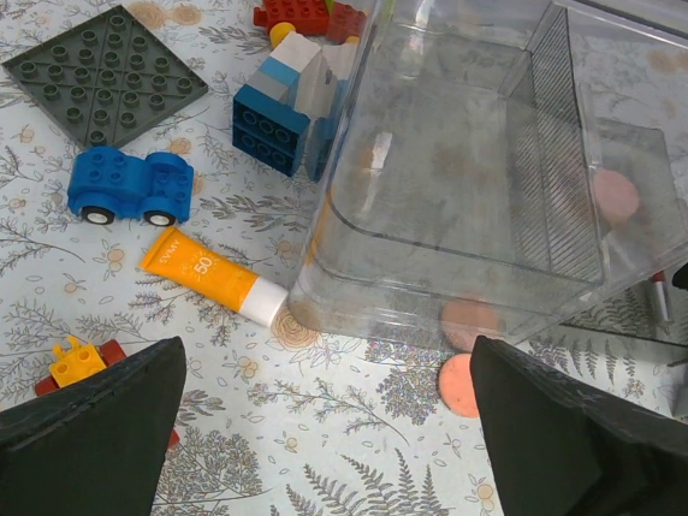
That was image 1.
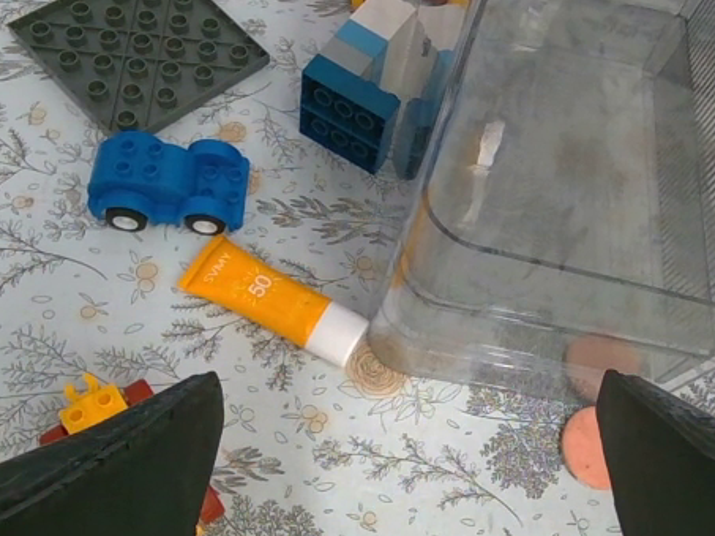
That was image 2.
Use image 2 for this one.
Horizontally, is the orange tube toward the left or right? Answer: left
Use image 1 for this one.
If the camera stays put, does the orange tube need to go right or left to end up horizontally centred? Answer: right
